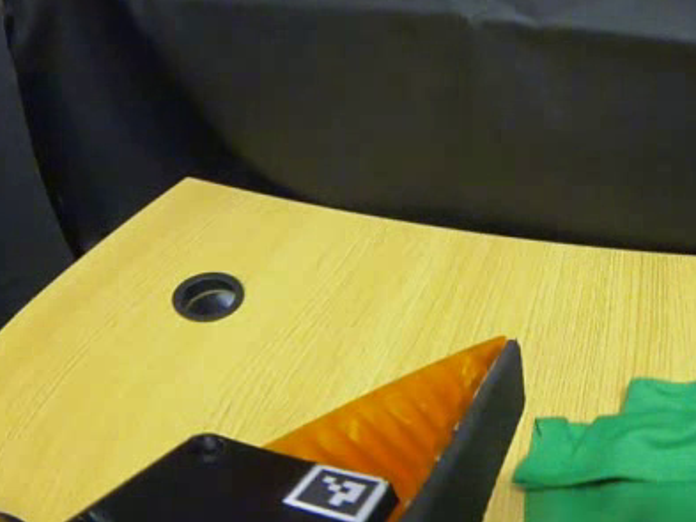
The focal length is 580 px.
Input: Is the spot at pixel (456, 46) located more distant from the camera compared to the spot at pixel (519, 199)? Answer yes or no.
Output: no
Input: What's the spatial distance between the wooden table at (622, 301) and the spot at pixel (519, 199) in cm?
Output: 11.7 centimeters
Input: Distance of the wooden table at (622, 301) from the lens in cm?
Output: 33.0 centimeters
